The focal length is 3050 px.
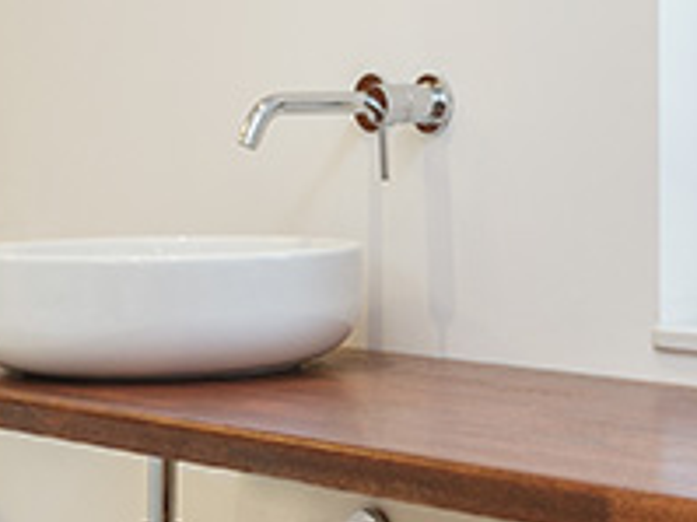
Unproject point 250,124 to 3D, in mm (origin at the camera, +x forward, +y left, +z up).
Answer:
(2244, 72, 100)

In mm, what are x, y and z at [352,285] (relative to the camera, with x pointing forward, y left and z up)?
(2311, -3, -19)

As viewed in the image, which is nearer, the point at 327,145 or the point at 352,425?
the point at 352,425

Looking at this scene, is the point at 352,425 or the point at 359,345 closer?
the point at 352,425

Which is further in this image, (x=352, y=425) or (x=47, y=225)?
(x=47, y=225)

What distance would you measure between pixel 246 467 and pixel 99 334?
0.93ft

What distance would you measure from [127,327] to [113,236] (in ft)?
2.04

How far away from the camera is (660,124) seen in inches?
86.5

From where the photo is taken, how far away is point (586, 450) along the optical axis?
179cm

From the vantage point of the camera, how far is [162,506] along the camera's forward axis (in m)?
2.44

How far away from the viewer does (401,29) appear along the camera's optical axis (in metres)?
2.44

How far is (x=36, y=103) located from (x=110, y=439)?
3.01 ft

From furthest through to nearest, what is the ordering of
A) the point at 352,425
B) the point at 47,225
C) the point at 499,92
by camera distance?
the point at 47,225
the point at 499,92
the point at 352,425

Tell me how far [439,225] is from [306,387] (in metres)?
0.27

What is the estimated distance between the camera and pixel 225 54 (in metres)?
2.63

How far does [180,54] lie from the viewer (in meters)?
2.70

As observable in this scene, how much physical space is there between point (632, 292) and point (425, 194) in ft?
0.85

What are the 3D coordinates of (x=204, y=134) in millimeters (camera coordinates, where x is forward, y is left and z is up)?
(2670, 125, 110)

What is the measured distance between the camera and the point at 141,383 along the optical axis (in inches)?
87.8

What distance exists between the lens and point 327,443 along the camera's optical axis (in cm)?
185

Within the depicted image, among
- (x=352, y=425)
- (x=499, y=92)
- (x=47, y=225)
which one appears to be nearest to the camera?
(x=352, y=425)

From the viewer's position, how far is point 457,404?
2.06 m

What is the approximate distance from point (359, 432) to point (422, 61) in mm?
588
